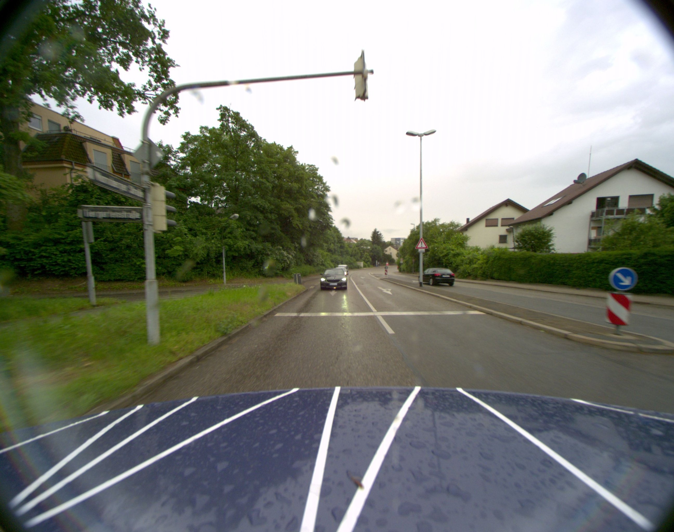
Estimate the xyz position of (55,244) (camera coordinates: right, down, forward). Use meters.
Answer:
(-15.93, -1.35, 13.35)

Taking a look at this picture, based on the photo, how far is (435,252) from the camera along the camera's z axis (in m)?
35.0

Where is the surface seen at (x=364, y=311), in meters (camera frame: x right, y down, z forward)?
(1.00, 1.63, 9.01)

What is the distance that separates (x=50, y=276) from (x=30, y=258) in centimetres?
134

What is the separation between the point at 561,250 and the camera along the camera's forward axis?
86.8ft

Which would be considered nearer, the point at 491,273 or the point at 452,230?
the point at 491,273

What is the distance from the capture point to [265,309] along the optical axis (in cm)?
822

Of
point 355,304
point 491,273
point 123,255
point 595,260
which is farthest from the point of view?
point 491,273

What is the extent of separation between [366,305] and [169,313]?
7.01 meters

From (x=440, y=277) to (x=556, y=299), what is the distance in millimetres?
6557

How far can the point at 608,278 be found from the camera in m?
12.7

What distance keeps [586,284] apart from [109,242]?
95.9 ft

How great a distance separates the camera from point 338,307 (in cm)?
977

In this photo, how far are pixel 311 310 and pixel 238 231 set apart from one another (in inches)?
598

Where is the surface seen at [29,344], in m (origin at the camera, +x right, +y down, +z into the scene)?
(-4.96, 1.22, 3.80)

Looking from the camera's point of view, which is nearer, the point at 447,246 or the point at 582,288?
the point at 582,288

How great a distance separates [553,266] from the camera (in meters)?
16.1

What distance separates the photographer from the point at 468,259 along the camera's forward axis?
27478 millimetres

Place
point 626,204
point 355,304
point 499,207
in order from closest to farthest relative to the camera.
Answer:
point 355,304, point 626,204, point 499,207

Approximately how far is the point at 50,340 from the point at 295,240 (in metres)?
29.7

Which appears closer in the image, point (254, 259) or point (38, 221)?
point (38, 221)

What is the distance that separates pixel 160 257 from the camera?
16.7 meters

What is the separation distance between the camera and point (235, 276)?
22.1 meters
